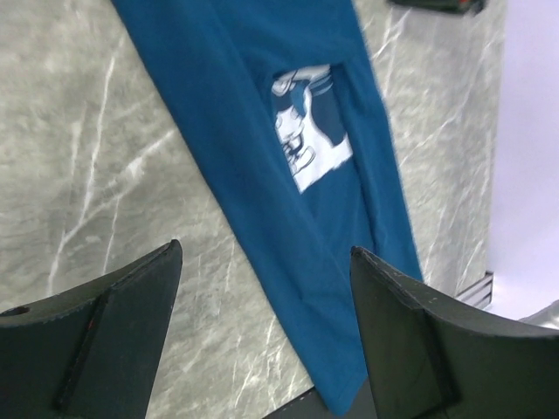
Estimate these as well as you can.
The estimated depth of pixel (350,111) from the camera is 373 mm.
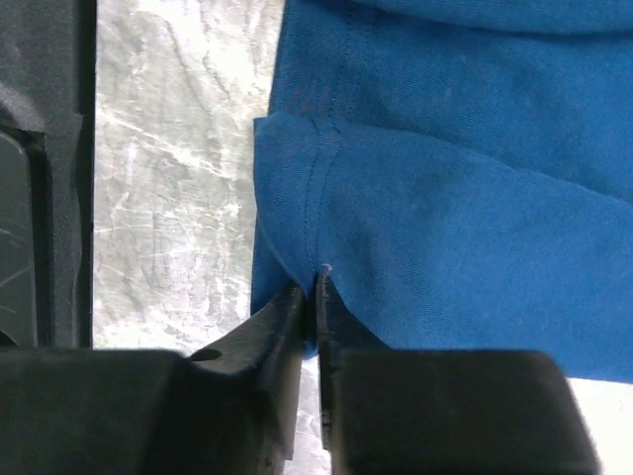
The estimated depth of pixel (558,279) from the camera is 158 mm.
